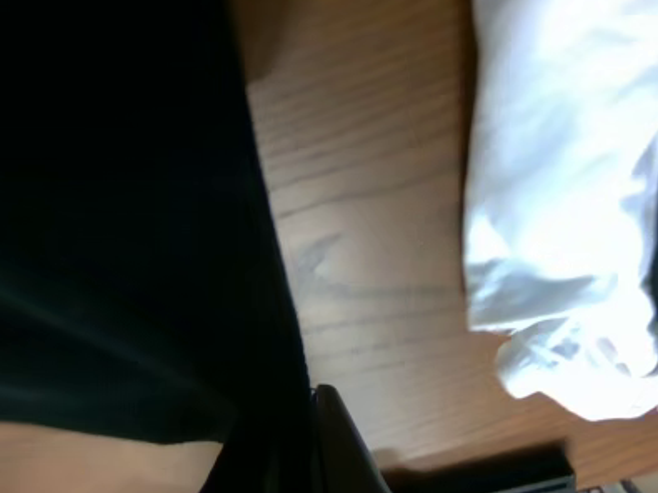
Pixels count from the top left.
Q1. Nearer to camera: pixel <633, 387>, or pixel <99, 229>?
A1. pixel <99, 229>

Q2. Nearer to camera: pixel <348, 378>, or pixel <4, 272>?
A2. pixel <4, 272>

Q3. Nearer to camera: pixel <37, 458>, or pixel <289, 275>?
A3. pixel <289, 275>

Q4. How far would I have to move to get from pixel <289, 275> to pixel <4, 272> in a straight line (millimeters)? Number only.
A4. 124

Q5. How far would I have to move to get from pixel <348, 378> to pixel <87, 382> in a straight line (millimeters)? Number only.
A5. 137

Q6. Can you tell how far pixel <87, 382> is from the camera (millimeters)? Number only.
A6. 270

